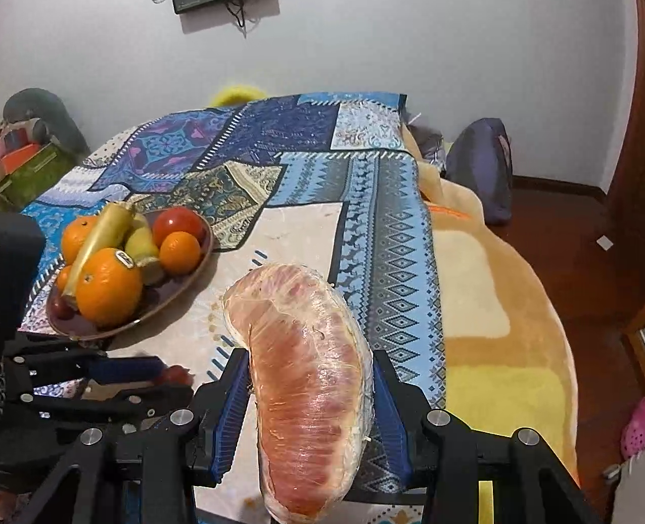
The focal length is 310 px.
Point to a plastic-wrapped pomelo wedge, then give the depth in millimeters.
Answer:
[310,387], 87 millimeters

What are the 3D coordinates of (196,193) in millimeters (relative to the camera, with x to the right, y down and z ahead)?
(-161, -90, 375)

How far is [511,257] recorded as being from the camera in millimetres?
282

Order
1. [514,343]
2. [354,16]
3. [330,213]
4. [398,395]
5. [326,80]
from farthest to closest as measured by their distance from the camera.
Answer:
[326,80] → [354,16] → [330,213] → [514,343] → [398,395]

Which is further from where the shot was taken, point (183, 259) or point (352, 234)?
point (352, 234)

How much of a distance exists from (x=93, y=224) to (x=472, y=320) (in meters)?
0.342

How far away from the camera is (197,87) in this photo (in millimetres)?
1135

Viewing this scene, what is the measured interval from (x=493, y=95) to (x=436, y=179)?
3.836 ft

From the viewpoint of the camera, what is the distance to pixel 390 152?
40.8 cm

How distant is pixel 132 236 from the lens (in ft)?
0.865

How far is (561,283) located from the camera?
3.183 feet

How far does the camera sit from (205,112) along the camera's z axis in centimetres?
57.8

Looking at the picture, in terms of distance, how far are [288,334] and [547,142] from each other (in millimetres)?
1773

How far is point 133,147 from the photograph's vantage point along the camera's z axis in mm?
475

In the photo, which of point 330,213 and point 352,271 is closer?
point 352,271

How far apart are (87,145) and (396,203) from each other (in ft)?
5.635

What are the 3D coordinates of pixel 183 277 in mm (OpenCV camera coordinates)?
(-118, 12, 247)

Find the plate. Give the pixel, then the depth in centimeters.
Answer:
[184, 281], 24.2 centimeters

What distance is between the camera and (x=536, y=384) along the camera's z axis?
0.181 m
